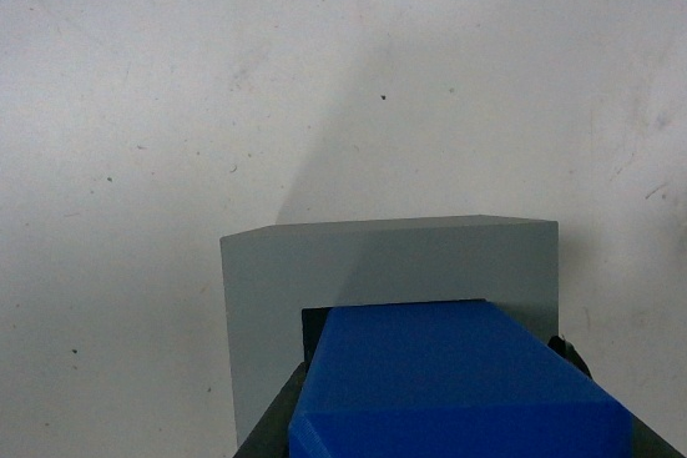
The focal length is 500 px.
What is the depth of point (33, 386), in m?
0.206
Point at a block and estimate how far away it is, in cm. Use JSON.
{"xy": [441, 432], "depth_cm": 6.3}
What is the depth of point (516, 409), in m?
0.065
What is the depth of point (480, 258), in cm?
13.1
